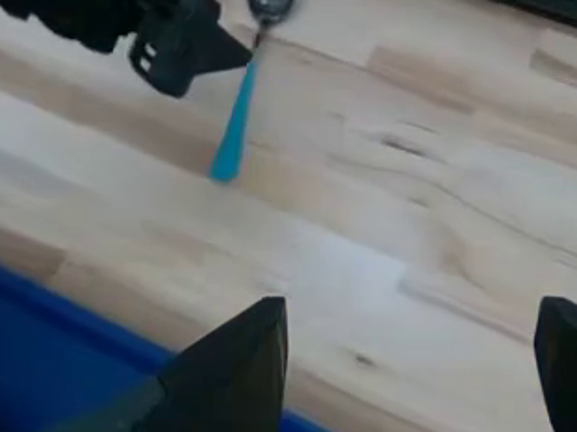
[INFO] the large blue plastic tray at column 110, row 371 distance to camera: 430 millimeters
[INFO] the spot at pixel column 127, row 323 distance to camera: 441 millimeters
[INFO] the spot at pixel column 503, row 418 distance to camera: 374 millimeters
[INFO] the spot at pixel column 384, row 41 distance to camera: 477 millimeters
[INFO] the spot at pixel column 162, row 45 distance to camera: 321 millimeters
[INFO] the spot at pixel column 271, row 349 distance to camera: 92 millimeters
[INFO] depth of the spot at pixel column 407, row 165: 441 millimeters
